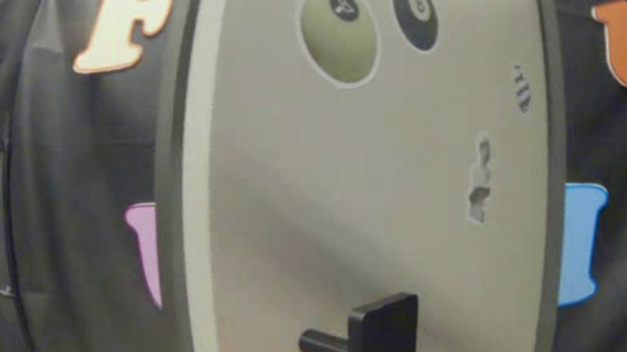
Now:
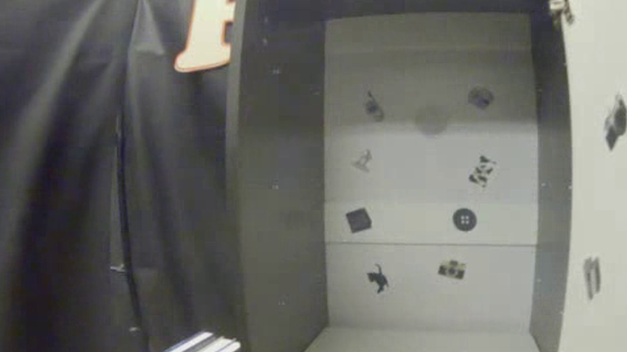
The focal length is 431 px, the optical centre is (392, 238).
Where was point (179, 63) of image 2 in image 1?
[78, 64]
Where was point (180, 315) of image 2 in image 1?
[77, 344]
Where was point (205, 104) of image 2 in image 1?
[103, 110]
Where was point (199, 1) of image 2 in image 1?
out of view
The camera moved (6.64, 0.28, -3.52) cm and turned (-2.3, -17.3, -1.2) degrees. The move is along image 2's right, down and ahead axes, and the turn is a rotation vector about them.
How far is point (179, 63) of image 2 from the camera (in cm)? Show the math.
Same point in image 1: (78, 64)
Lens distortion: too large to triangulate
Depth by eye: about 85.8 cm
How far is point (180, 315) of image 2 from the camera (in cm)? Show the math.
Same point in image 1: (77, 344)
Lens distortion: too large to triangulate
Depth by eye: about 98.4 cm
